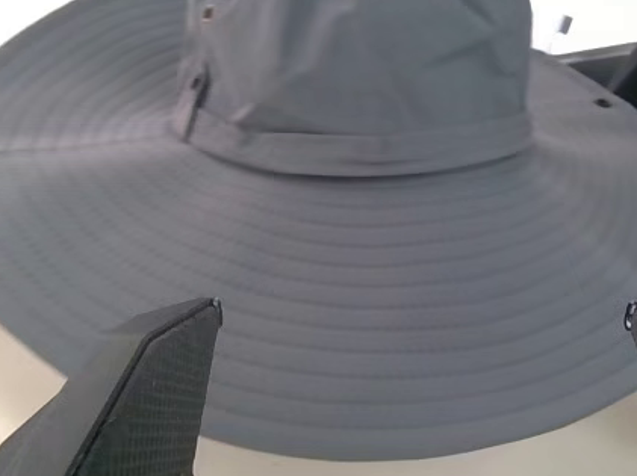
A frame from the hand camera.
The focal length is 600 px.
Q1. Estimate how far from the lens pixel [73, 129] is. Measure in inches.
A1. About 8.8 inches.

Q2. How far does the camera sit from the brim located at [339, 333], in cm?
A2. About 16.5 centimetres.

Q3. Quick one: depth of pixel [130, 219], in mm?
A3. About 194 millimetres.

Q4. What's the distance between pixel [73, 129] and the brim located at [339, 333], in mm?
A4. About 127 millimetres.

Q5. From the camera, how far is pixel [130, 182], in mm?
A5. About 206 millimetres.

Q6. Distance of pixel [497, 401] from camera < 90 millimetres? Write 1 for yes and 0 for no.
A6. 0

